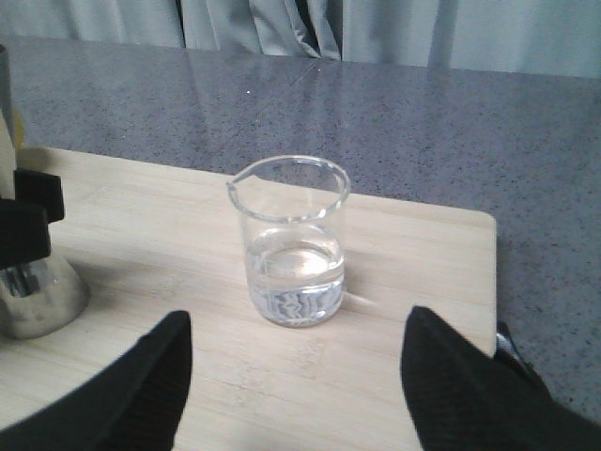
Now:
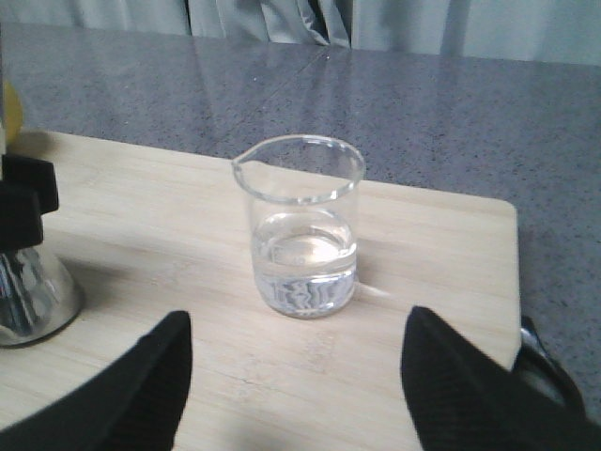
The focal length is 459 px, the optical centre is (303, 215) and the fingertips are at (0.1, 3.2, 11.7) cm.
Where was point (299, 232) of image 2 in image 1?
[291, 245]
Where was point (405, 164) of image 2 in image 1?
[392, 177]
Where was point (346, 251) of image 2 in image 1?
[335, 263]
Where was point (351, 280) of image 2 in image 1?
[339, 290]
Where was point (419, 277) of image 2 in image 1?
[403, 287]
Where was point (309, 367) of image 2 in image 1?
[300, 373]
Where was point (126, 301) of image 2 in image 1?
[126, 312]
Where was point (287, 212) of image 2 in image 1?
[279, 228]
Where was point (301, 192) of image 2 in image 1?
[292, 206]
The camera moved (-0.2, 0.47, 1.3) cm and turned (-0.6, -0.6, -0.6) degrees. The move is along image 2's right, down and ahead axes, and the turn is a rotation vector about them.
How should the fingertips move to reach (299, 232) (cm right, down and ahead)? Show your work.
Match in image 1: (291, 245)
Lens distortion: small, but the shift is too small to rely on once the turn is undone
Depth ≈ 16.7 cm
Right of the camera = (x - centre x) * depth / focal length = (299 - 303) * 16.7 / 459 = -0.1 cm
Down from the camera = (y - centre y) * depth / focal length = (232 - 215) * 16.7 / 459 = 0.6 cm
Offset = (right, down, depth) - fingertips = (-0.1, 0.6, 16.7) - (0.1, 3.2, 11.7) = (-0.2, -2.6, 5.0) cm
Between the fingers? no
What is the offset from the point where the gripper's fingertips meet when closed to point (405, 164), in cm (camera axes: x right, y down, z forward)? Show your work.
Match in image 1: (392, 177)
Lens distortion: small
Without the rotation = (392, 177) rotated by (0.6, 0.6, 0.6) degrees = (398, 173)
Shift in y = 173 - 164 = 9 px, too small to triangulate
Depth ≈ 32.6 cm
Right of the camera = (x - centre x) * depth / focal length = (405 - 303) * 32.6 / 459 = 7.2 cm
Down from the camera = (y - centre y) * depth / focal length = (164 - 215) * 32.6 / 459 = -3.6 cm
Offset = (right, down, depth) - fingertips = (7.2, -3.6, 32.6) - (0.1, 3.2, 11.7) = (7.1, -6.8, 20.9) cm
Between the fingers? no
